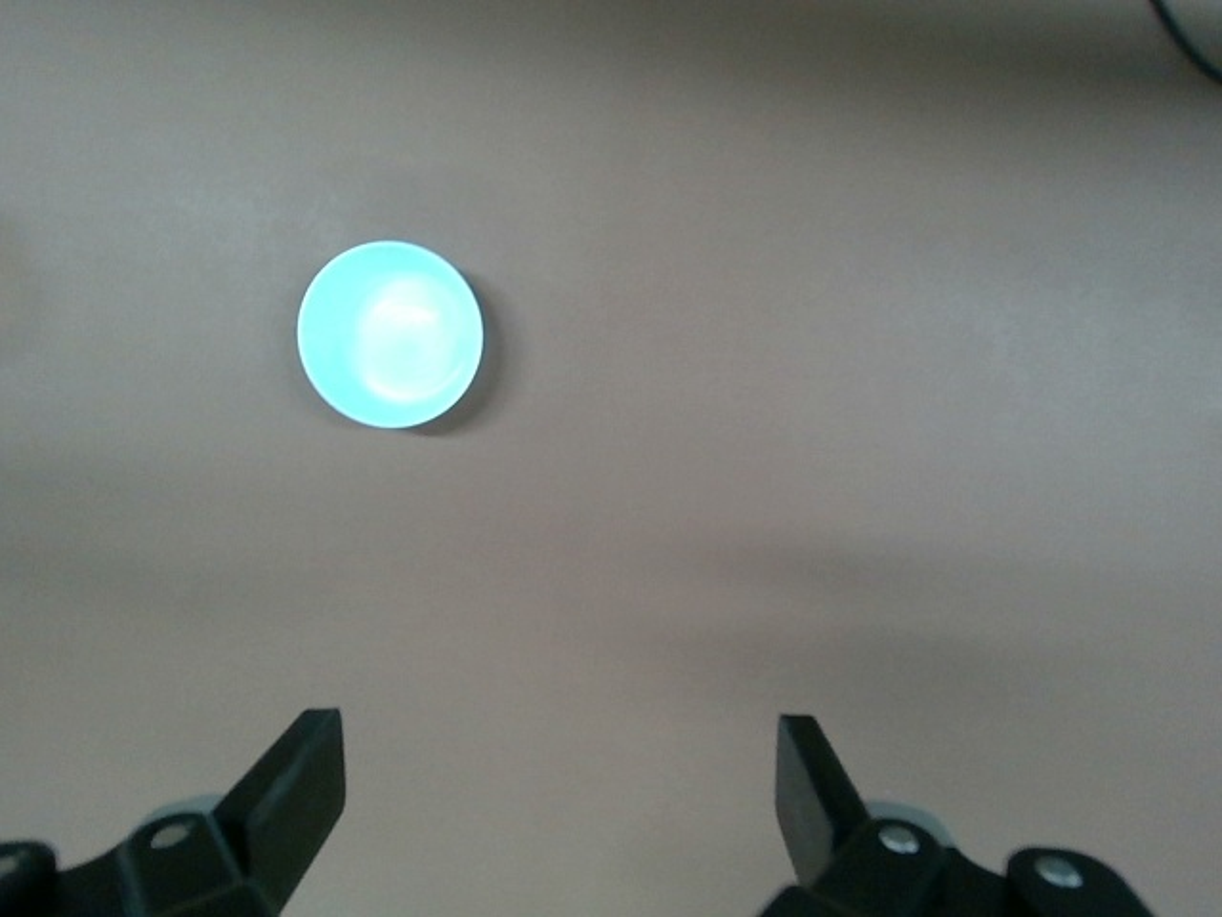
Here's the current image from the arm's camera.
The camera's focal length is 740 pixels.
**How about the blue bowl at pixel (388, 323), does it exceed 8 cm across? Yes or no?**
yes

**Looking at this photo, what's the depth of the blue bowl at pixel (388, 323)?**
520 mm

